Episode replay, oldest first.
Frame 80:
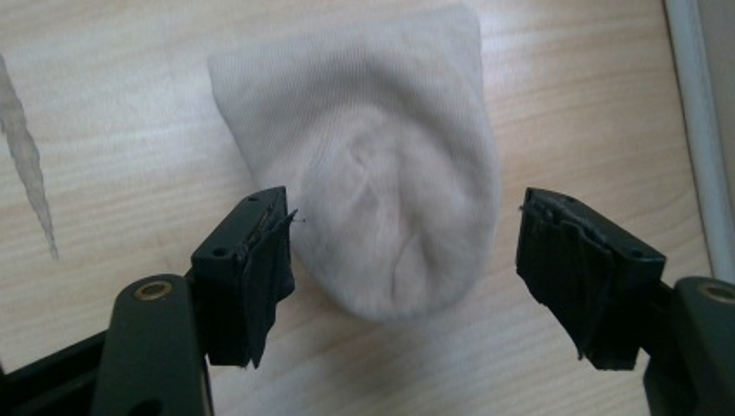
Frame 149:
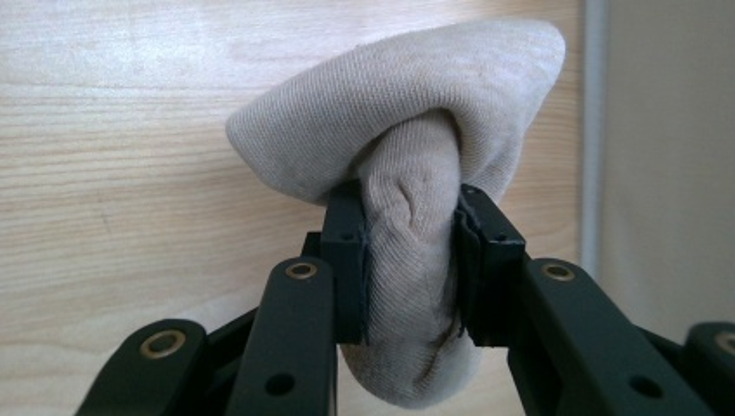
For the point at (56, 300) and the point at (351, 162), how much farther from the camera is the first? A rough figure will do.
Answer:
4cm
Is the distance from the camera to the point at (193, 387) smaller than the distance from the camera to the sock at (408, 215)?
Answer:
yes
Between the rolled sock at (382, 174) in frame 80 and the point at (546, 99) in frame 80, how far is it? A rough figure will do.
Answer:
8cm
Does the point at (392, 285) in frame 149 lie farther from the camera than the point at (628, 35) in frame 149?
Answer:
no
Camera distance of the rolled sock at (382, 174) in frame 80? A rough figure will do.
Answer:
13cm
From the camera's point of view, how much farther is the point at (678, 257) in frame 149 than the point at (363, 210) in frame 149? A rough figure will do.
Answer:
9cm
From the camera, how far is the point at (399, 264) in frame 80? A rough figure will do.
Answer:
14cm
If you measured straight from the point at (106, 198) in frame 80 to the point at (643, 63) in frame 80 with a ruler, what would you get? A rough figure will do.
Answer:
21cm
